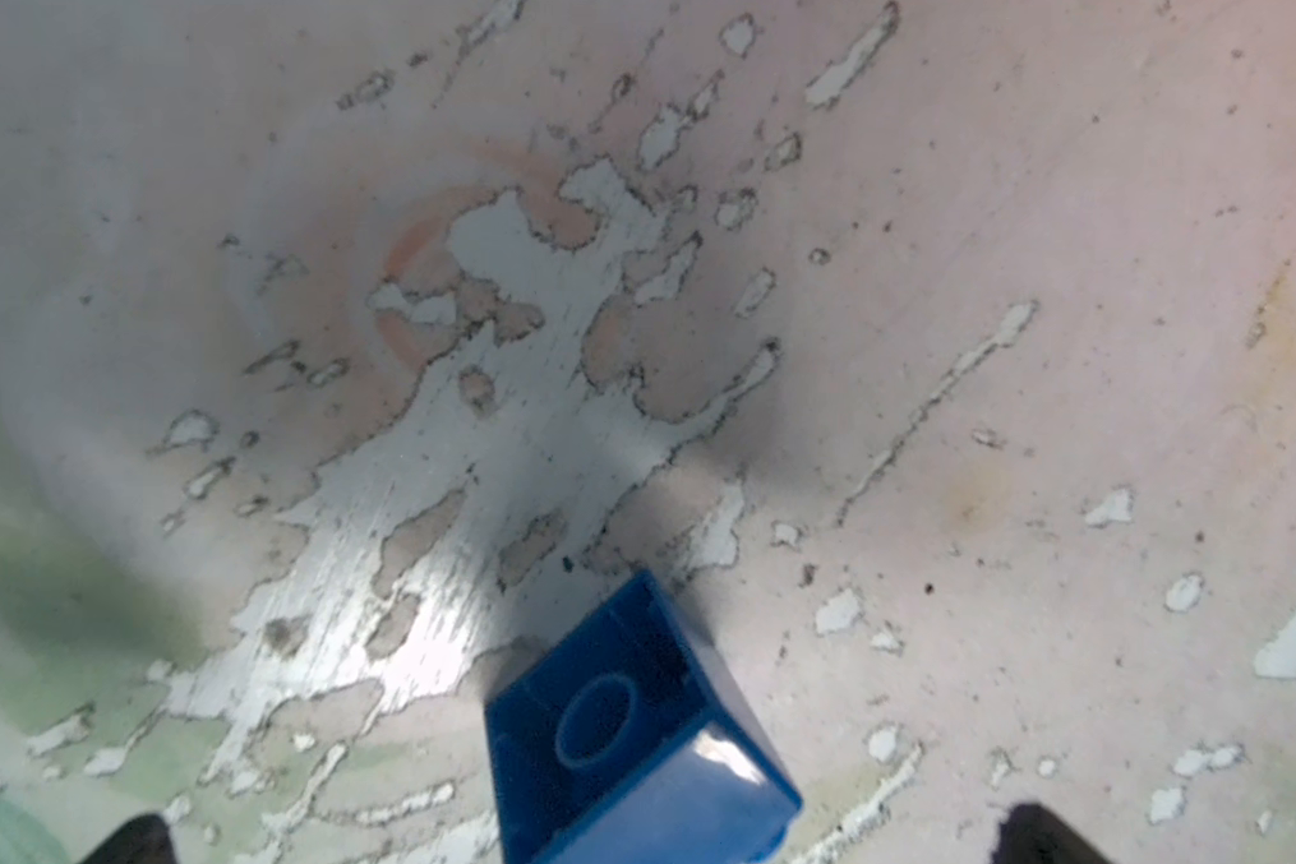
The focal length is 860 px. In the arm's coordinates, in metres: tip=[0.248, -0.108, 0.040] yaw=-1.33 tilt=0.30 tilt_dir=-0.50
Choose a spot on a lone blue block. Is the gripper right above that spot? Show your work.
Lone blue block: pixel (633, 776)
Spot straight below the gripper: (557, 786)
Offset right in the image ~ 0.007 m
Offset up in the image ~ 0.004 m
Image right, in the arm's axes = (cos(yaw), sin(yaw)) = (cos(-1.33), sin(-1.33)) = (0.238, -0.971)
Image up, in the arm's axes = (-sin(yaw), cos(yaw)) = (0.971, 0.238)
Move = offset right * image right + offset up * image up = 0.007 * (0.238, -0.971) + 0.004 * (0.971, 0.238) = (0.006, -0.006) m
New position = tip + move = (0.248, -0.108) + (0.006, -0.006) = (0.254, -0.114) m
Distance to move = sqrt(0.006**2 + (-0.006)**2) = 0.008 m
Lined up (within 0.02 m)? 0.008 < 0.02, so yes
